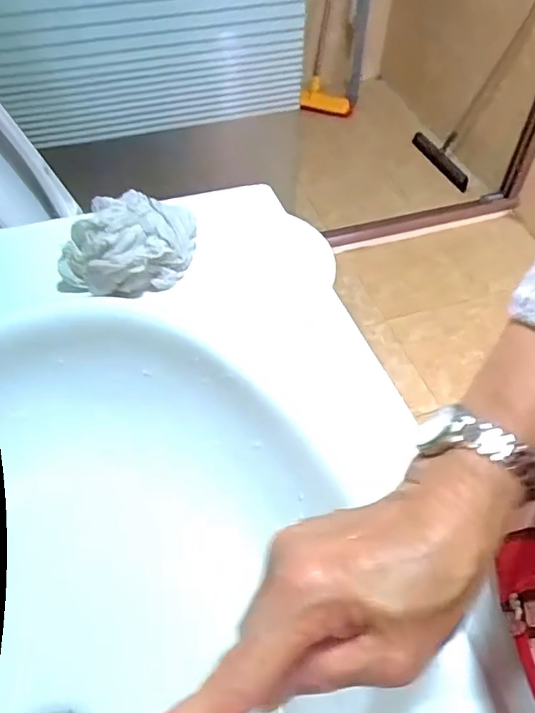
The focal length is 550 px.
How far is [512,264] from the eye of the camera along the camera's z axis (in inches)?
63.42

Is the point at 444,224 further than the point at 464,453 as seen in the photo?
Yes

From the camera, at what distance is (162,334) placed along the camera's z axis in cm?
39.3

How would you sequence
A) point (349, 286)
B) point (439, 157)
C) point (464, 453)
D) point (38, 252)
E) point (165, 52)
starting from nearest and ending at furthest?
point (464, 453)
point (38, 252)
point (165, 52)
point (349, 286)
point (439, 157)

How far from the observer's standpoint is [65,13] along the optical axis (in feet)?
3.026

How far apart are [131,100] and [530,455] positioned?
1.175 m

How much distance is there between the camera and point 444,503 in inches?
8.81

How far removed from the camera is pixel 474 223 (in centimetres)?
170.2

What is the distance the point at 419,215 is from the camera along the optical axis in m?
1.673

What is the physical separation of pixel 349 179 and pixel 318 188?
163 mm

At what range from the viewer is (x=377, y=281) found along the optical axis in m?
1.536

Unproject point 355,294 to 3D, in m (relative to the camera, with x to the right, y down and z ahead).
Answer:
(0.240, -0.168, 1.502)

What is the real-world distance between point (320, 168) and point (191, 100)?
0.752 m

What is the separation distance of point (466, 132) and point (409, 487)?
1745 mm

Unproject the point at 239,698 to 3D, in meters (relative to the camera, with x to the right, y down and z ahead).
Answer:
(-0.010, 0.120, 0.193)

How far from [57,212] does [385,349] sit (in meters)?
0.832

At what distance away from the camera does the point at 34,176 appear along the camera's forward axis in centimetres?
87.5

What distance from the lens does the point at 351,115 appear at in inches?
77.72

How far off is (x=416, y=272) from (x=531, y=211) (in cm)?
41.9

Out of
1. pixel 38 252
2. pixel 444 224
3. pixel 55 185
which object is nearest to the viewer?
pixel 38 252

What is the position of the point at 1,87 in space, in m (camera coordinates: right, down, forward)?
(-0.498, -0.503, 1.032)

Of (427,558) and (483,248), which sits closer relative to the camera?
(427,558)

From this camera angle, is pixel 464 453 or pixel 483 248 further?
pixel 483 248
